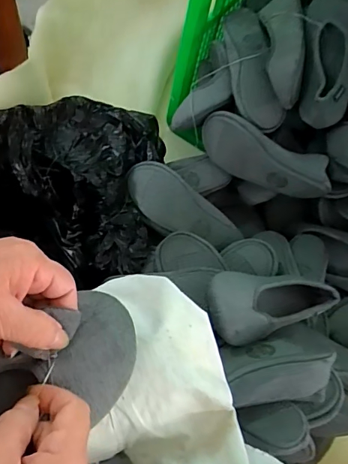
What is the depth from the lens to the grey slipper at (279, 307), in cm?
59.0
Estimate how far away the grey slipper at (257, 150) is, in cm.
74.6
